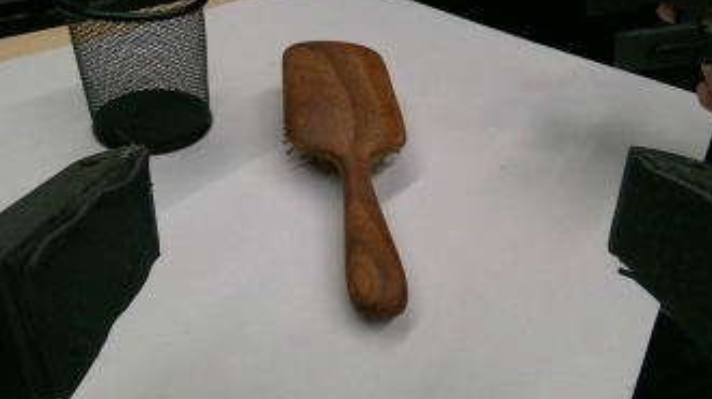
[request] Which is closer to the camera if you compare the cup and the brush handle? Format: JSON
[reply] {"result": "brush handle"}
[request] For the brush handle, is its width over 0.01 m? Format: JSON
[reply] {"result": true}
